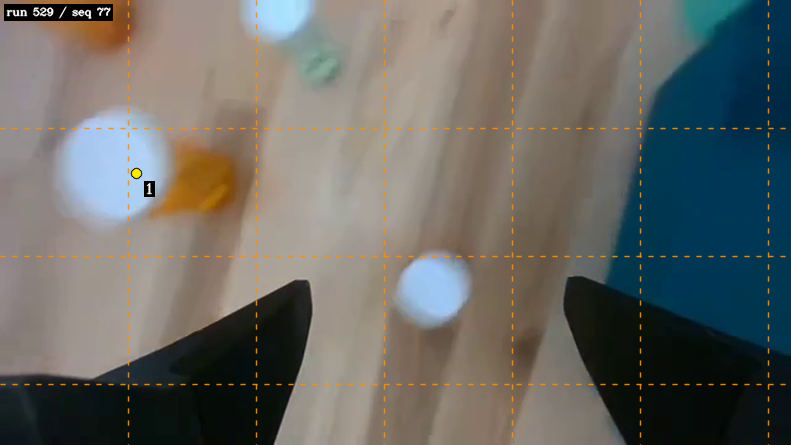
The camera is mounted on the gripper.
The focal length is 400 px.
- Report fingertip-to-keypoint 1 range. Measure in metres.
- 0.126 m
